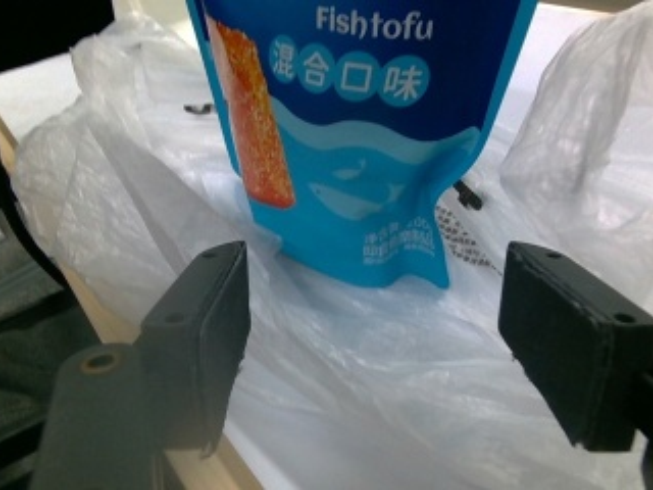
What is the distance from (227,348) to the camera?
0.085m

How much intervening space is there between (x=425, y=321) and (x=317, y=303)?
49 mm

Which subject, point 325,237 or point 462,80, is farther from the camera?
point 325,237

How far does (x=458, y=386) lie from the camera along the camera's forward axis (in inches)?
6.75

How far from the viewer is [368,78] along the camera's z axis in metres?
0.138

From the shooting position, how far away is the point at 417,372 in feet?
0.581

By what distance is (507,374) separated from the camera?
172 millimetres

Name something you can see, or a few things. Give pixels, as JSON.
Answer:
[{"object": "bag", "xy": [639, 123]}]

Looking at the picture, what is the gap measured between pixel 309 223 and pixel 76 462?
15.2 centimetres

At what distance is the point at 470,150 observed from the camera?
15.4 centimetres

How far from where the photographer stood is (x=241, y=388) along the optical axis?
184 mm

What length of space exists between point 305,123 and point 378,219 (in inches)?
1.85

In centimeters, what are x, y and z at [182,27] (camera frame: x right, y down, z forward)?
(-17.2, -26.0, 53.2)

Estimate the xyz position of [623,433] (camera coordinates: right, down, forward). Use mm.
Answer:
(48, 31, 70)

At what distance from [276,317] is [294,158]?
0.238 ft

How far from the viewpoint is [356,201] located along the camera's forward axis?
0.563 feet

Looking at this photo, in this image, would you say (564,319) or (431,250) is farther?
(431,250)

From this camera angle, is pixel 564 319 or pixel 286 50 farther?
pixel 286 50
